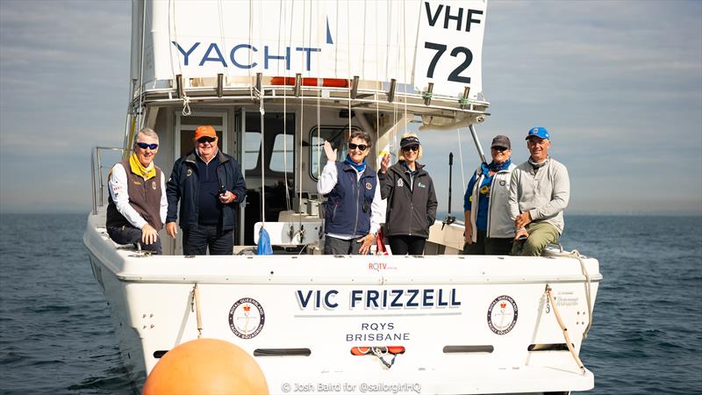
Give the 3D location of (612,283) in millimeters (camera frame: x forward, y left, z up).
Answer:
(22344, -8040, -2653)

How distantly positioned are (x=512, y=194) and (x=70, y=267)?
24.1 meters

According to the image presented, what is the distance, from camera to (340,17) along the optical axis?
25.5 ft

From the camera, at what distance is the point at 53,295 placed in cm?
1852

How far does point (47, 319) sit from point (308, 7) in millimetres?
10029

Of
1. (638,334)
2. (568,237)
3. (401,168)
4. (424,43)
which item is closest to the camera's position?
(401,168)

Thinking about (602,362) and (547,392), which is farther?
(602,362)

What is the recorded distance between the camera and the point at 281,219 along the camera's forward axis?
8.28 metres

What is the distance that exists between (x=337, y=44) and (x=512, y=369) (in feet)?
13.0

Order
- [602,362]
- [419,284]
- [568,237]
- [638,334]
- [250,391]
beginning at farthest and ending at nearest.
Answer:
[568,237]
[638,334]
[602,362]
[419,284]
[250,391]

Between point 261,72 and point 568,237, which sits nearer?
point 261,72

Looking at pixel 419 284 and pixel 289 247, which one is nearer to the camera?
pixel 419 284

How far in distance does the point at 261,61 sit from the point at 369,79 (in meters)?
1.18

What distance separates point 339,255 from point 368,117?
4.42m

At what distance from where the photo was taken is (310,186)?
927 centimetres

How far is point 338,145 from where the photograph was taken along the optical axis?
9.31 metres

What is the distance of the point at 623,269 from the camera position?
2778 centimetres

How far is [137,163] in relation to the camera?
5.68m

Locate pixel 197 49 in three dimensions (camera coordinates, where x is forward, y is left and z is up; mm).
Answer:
(7242, 1523, 1471)

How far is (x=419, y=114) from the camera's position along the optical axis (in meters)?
8.45

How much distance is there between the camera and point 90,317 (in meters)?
15.1

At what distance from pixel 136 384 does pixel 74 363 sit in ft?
17.4

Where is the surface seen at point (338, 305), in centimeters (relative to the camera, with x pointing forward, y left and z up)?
(511, 9, -76)
